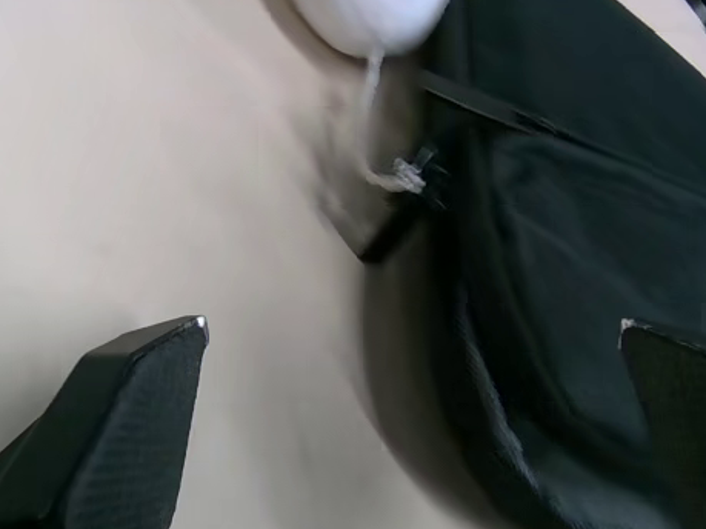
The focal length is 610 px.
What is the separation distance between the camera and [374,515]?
12.4 cm

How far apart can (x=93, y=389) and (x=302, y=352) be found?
6.8cm

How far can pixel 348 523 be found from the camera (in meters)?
0.120

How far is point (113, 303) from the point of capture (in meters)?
0.111

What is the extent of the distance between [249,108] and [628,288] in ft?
0.367

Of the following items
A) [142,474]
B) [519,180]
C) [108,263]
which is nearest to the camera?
[142,474]

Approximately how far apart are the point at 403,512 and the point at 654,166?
15.0 cm

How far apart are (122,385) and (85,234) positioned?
5.6cm

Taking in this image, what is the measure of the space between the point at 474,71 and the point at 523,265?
7.2cm

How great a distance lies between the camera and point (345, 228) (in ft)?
0.550

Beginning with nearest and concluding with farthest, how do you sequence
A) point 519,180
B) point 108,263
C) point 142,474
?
point 142,474 → point 108,263 → point 519,180

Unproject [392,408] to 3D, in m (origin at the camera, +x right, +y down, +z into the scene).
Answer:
(0.009, 0.034, 0.144)

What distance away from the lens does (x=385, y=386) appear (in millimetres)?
146

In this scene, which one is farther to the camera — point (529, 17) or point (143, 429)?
point (529, 17)

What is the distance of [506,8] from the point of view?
0.667ft

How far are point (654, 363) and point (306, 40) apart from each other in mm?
152

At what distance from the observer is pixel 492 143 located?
16.2 centimetres

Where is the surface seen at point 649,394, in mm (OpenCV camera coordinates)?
(45, 20, 92)

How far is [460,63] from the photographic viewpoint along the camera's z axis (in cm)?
18.2

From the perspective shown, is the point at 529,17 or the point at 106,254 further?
the point at 529,17

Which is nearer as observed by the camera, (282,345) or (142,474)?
(142,474)

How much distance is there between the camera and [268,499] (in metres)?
0.111

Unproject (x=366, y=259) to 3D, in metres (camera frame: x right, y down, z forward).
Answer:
(0.004, -0.001, 0.167)
